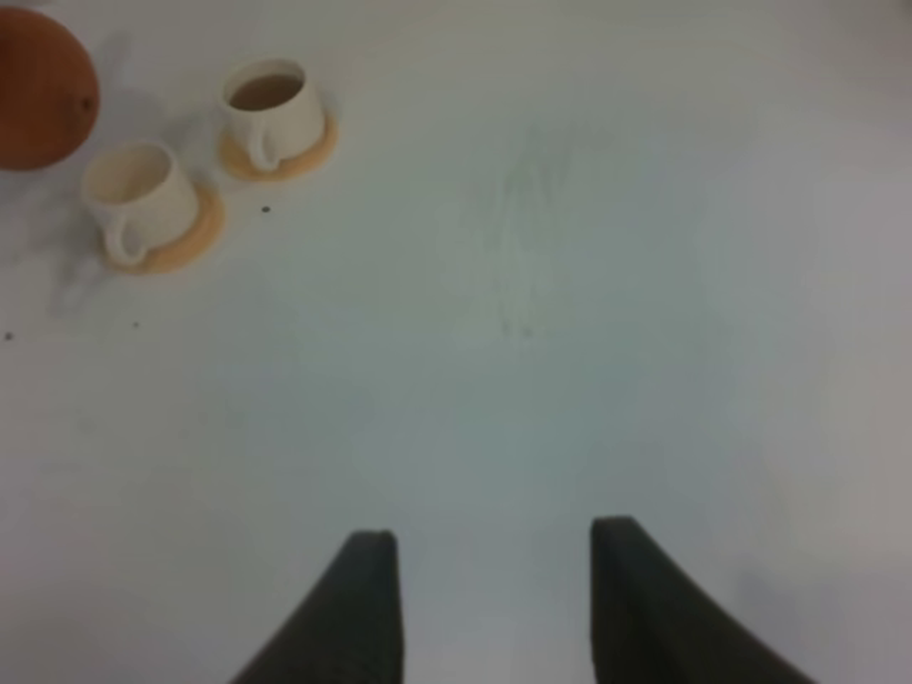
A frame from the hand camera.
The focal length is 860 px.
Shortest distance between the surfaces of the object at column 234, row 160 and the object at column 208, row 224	23 mm
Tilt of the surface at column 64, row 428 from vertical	90°
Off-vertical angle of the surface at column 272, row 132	4°
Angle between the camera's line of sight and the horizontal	52°
